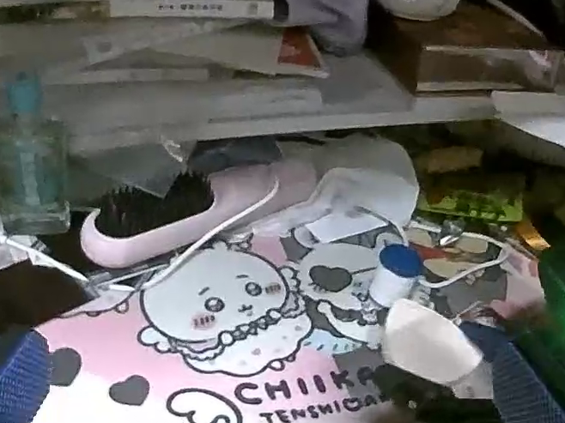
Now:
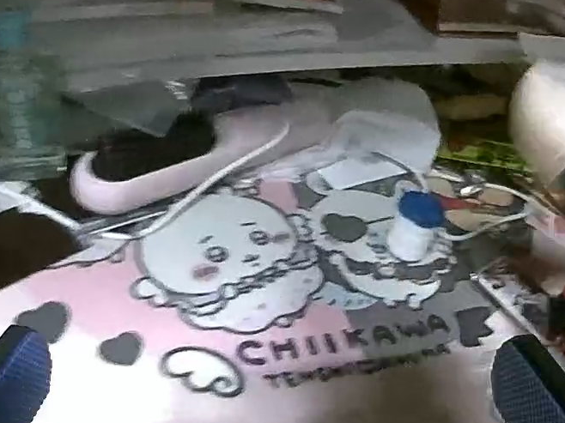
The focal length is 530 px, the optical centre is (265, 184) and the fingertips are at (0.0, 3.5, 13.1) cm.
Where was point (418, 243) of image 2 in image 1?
[399, 291]
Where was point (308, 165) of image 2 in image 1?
[297, 220]
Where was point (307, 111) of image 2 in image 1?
[295, 169]
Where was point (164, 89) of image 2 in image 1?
[163, 151]
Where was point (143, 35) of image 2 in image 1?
[143, 100]
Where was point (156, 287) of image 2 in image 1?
[160, 334]
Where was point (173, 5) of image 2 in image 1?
[170, 71]
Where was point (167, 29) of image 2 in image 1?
[165, 94]
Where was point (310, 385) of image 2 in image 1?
[302, 422]
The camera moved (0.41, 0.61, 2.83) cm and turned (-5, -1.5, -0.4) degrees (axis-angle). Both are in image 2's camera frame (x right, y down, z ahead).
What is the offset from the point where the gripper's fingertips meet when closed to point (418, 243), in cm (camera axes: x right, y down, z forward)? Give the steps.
Same point in image 1: (399, 291)
Lens distortion: small
Without the rotation = (399, 291) rotated by (5, 1.5, 0.4) degrees = (411, 245)
Disparity in x = 411 - 418 = -7 px, too small to triangulate
Depth ≈ 30.9 cm
Right of the camera ≈ 9.2 cm
Down from the camera ≈ 3.6 cm
Offset = (right, down, depth) - fingertips = (9.2, 3.6, 30.9) - (0.0, 3.5, 13.1) = (9.2, 0.1, 17.8) cm
Between the fingers? no
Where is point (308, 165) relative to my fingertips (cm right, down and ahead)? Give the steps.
Same point in image 1: (297, 220)
Lens distortion: small
Without the rotation = (297, 220) rotated by (5, 1.5, 0.4) degrees = (311, 174)
Disparity in y = 174 - 165 = 9 px, too small to triangulate
Depth ≈ 37.3 cm
Right of the camera = (x - centre x) * depth / focal length = (308 - 265) * 37.3 / 530 = 3.0 cm
Down from the camera = (y - centre y) * depth / focal length = (165 - 184) * 37.3 / 530 = -1.3 cm
Offset = (right, down, depth) - fingertips = (3.0, -1.3, 37.3) - (0.0, 3.5, 13.1) = (3.0, -4.8, 24.2) cm
Between the fingers? no
